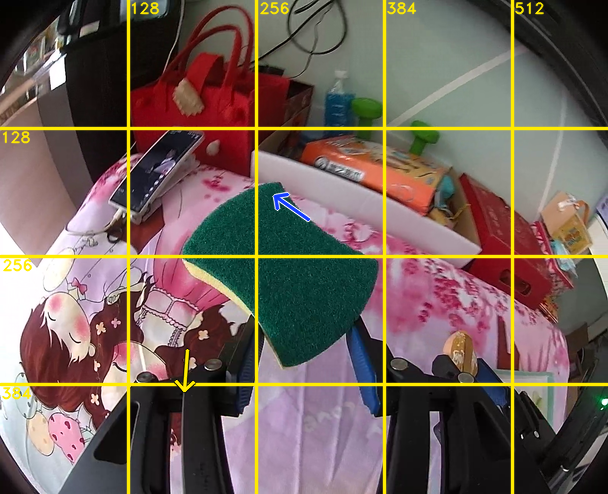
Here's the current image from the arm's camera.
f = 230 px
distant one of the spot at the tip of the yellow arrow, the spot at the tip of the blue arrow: spot at the tip of the blue arrow
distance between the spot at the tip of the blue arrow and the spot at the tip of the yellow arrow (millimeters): 109
